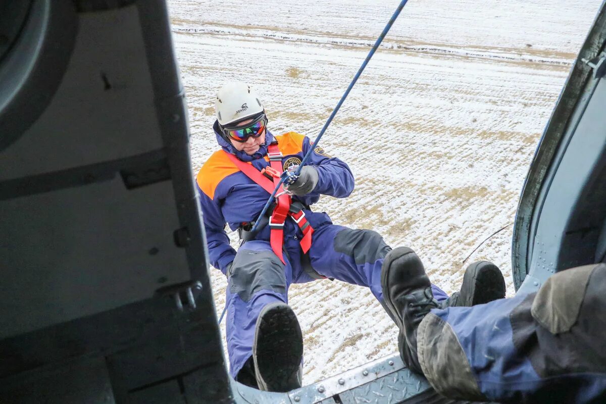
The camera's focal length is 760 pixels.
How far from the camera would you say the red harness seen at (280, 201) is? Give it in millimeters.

3493 millimeters

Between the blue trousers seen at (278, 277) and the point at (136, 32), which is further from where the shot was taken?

the blue trousers seen at (278, 277)

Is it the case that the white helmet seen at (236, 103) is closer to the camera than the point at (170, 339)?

no

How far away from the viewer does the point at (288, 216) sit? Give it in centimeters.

356.1 centimeters

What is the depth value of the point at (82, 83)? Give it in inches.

72.9 inches

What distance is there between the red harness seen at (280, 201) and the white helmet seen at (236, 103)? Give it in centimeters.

49.5 centimeters

